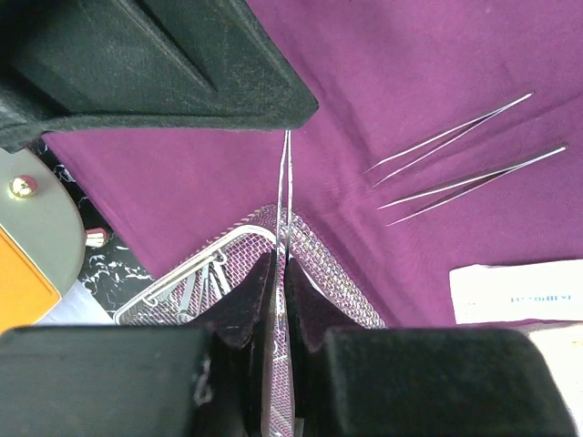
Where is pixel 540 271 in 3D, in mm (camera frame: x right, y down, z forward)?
(199, 40, 274)

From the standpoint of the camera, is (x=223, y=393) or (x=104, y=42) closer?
(x=223, y=393)

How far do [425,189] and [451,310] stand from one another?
4.77 inches

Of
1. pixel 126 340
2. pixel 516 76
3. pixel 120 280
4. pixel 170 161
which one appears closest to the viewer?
pixel 126 340

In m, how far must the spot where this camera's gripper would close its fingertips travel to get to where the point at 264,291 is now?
0.046

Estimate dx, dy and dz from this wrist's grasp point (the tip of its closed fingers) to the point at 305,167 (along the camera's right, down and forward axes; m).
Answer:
(0.019, -0.064, 0.154)

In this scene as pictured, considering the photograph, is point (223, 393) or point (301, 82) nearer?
point (223, 393)

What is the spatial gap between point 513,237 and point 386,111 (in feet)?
0.455

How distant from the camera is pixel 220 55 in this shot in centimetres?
10.2

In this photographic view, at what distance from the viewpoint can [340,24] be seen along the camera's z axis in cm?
24.5

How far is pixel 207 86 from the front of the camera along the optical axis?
104mm

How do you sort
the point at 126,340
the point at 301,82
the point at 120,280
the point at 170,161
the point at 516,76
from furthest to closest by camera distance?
the point at 120,280, the point at 170,161, the point at 516,76, the point at 301,82, the point at 126,340

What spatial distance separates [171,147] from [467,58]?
0.838 feet

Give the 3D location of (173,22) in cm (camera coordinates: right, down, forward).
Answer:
(-3.0, -5.4, 9.6)

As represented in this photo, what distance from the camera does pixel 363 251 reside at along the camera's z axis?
322 millimetres

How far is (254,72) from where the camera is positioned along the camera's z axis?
0.350 ft

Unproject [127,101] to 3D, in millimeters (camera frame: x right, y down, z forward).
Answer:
(-44, -33, 99)

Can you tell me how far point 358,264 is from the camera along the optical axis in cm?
33.0

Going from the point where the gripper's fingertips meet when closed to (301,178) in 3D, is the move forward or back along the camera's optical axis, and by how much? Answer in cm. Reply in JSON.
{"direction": "forward", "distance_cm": 16.0}

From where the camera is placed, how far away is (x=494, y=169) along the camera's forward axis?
25.4 cm

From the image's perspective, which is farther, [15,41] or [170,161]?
[170,161]

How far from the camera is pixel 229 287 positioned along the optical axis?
0.393m

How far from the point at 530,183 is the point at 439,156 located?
0.214 feet

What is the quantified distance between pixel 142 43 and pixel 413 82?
0.204 meters

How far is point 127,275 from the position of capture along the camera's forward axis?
46.2 cm

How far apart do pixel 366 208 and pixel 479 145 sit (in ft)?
0.315

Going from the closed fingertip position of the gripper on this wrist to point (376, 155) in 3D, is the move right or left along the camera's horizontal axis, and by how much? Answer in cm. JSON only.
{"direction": "right", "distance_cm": 7.3}
